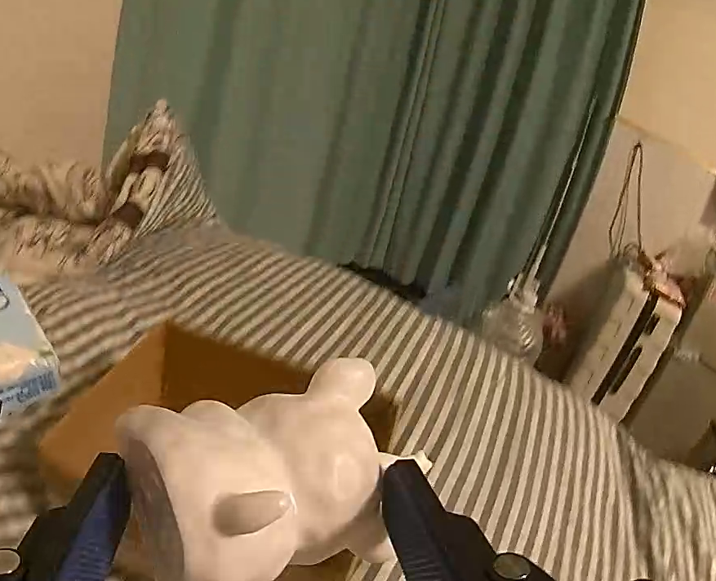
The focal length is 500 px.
(1) which of pixel <579, 237> and pixel <669, 455> does the camera see from farther away
Options: pixel <579, 237> | pixel <669, 455>
Solution: pixel <579, 237>
(2) Distance of pixel <635, 349> from the lens?
Options: 2.72 m | 0.99 m | 1.64 m
Solution: 1.64 m
(3) Which one's nearer, pixel <271, 187> or pixel <378, 485>?
Options: pixel <271, 187> | pixel <378, 485>
Solution: pixel <378, 485>
(4) checking depth order, pixel <220, 503> or pixel <373, 409> nearer the camera?
Options: pixel <220, 503> | pixel <373, 409>
Solution: pixel <220, 503>
